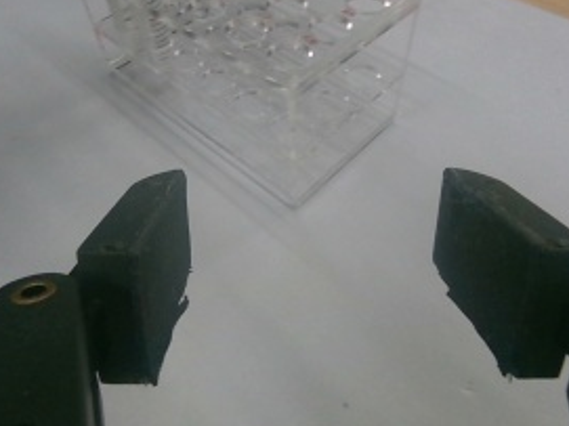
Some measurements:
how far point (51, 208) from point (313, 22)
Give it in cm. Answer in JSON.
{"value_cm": 15.0}
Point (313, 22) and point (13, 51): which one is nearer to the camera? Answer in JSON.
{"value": "point (313, 22)"}
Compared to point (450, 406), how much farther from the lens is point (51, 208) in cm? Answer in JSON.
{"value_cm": 5.3}
